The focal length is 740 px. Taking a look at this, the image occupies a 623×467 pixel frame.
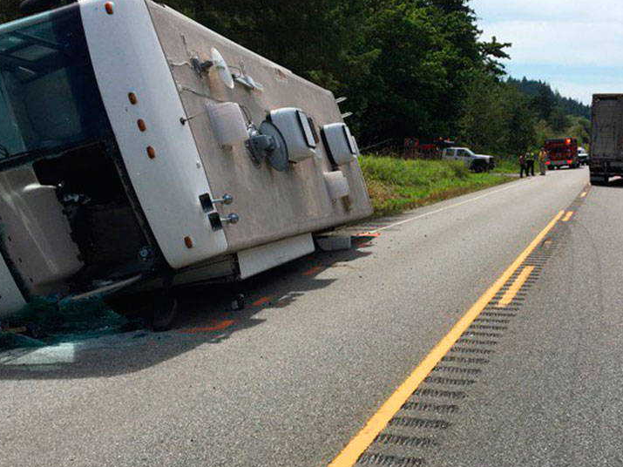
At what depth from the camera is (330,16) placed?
19705 mm

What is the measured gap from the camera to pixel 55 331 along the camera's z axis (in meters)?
7.08

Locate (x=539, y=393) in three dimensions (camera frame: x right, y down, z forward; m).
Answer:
(1.54, 1.08, 4.91)

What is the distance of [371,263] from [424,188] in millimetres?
18677

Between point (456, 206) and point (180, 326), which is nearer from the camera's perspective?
point (180, 326)

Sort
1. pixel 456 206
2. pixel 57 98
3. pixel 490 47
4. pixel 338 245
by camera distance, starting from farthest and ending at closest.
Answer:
pixel 490 47 → pixel 456 206 → pixel 338 245 → pixel 57 98

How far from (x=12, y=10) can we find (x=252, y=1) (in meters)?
8.26

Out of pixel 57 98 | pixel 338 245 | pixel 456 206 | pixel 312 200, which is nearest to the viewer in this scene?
pixel 57 98

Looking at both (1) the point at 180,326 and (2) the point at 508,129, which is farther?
(2) the point at 508,129

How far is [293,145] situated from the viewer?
9.15m

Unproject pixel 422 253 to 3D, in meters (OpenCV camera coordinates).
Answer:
(1.79, 0.33, 11.87)

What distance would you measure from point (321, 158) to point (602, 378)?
667cm

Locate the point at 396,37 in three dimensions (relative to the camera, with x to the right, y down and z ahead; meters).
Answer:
(5.71, -13.17, 49.59)

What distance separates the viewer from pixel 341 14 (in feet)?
68.3

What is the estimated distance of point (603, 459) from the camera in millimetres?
3839

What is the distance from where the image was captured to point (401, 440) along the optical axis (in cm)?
412

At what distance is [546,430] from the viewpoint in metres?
4.24

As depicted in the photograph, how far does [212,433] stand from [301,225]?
5417 millimetres

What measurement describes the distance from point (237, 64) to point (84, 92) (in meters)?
2.47

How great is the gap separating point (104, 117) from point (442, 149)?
43526mm

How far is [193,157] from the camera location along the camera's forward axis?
696cm

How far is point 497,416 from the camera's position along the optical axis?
4474 millimetres
